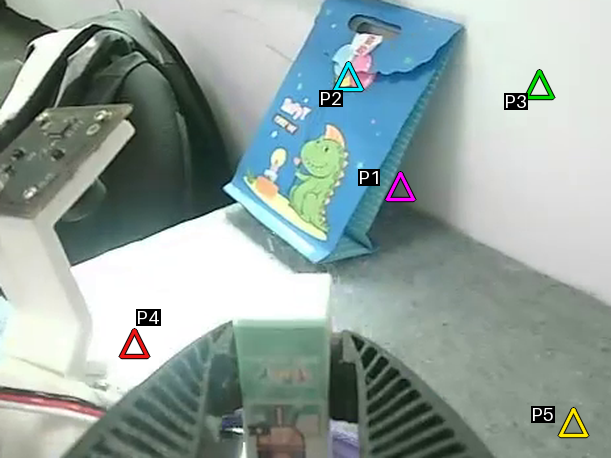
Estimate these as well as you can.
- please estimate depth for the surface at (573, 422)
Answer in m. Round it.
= 0.42
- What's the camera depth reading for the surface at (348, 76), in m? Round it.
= 0.61
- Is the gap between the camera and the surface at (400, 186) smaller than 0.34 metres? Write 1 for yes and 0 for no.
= 0
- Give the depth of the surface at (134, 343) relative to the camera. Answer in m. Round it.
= 0.53
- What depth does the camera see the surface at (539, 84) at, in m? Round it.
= 0.50
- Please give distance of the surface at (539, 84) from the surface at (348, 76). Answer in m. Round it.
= 0.19
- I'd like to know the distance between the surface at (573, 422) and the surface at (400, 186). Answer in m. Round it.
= 0.34
